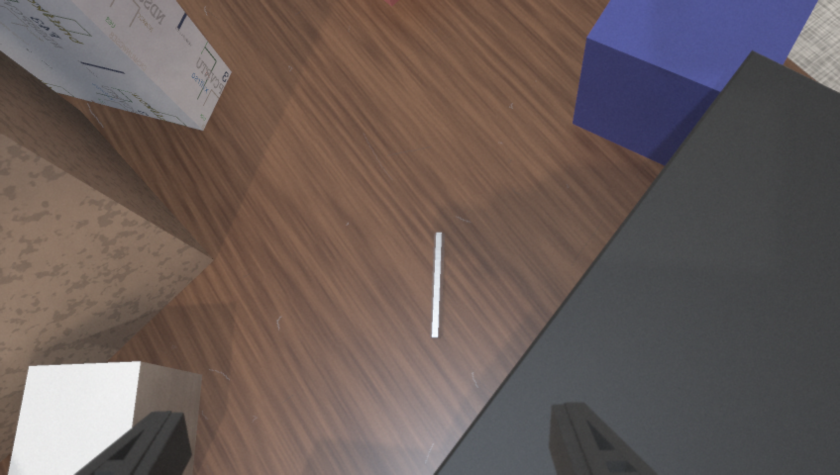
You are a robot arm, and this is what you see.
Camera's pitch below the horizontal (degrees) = 69
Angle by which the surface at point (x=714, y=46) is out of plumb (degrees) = 90
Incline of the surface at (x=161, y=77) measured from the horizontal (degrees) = 90
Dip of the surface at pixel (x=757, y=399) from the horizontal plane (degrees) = 0
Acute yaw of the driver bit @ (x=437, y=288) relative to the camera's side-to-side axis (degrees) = 87
